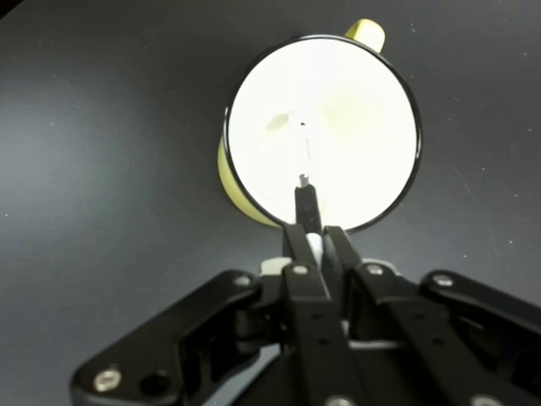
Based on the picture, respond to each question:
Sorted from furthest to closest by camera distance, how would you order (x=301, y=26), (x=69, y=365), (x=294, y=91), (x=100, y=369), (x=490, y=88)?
(x=490, y=88) → (x=301, y=26) → (x=69, y=365) → (x=294, y=91) → (x=100, y=369)

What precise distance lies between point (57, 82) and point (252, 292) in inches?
8.32

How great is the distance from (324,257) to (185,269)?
4.85 inches

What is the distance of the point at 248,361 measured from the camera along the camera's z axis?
121mm

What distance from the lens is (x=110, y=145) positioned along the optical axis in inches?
10.07

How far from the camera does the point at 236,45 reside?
278 mm

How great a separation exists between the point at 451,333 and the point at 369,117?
0.126 meters

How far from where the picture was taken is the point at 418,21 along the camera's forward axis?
0.311 m

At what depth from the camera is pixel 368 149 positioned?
0.200 meters

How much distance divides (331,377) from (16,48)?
271 mm

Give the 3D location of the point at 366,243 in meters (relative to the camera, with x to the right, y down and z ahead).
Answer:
(0.066, 0.028, 0.292)

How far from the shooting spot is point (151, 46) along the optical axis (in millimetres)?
265

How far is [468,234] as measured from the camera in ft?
1.018

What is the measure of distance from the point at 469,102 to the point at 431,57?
44mm

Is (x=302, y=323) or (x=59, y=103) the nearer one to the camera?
(x=302, y=323)

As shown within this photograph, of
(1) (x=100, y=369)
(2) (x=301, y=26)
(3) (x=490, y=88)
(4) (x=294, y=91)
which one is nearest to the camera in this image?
(1) (x=100, y=369)

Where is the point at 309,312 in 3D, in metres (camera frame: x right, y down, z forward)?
(0.009, 0.026, 0.099)

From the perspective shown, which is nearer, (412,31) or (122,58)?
(122,58)

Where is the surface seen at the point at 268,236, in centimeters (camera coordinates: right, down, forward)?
(-0.2, 2.2, 27.6)

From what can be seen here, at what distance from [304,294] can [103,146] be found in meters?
0.194

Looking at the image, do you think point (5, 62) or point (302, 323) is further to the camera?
point (5, 62)

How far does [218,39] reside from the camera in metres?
0.275

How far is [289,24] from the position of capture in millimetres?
288
